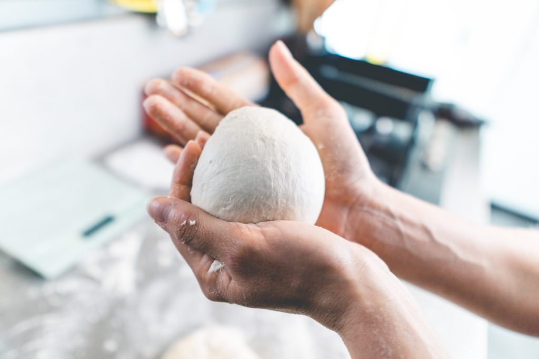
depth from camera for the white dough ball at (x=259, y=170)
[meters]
0.289 m
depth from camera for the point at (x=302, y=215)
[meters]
0.303 m
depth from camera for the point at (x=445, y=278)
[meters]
0.370 m
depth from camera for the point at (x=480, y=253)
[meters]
0.377 m
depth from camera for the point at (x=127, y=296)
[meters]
0.382 m
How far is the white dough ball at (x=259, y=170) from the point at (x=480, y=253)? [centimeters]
23.2 cm
